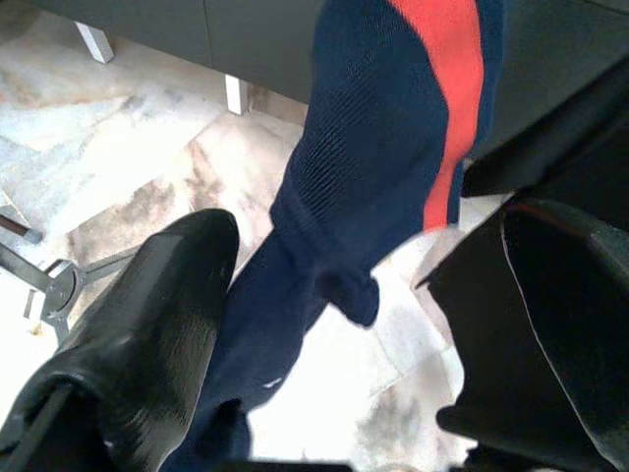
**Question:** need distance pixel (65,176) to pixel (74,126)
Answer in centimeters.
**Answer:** Roughly 15 cm

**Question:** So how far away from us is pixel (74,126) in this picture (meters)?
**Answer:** Roughly 0.98 m

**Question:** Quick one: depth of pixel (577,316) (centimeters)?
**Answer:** Roughly 7 cm

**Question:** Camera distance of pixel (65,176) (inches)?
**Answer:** Roughly 36 in

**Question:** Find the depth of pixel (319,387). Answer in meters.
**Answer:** Roughly 0.77 m

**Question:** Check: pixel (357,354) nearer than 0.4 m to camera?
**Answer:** No

